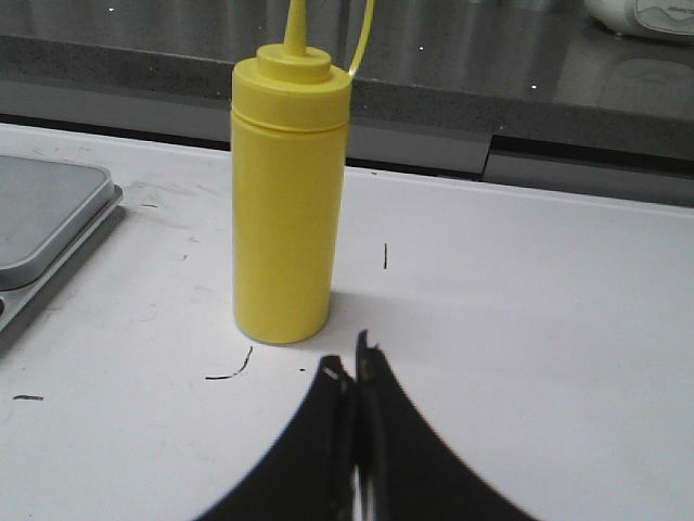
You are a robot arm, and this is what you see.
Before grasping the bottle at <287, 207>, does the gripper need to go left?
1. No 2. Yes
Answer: 2
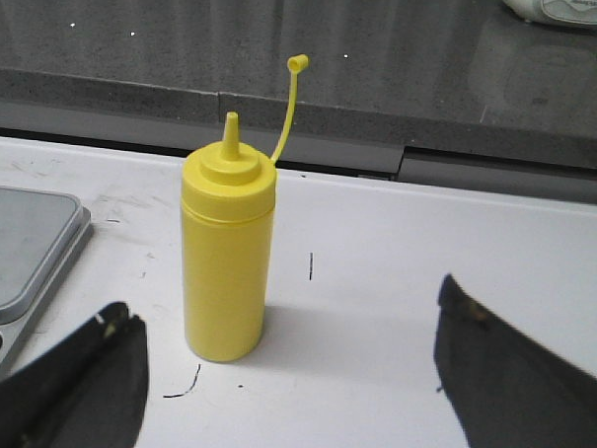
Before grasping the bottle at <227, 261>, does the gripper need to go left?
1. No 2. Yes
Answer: 2
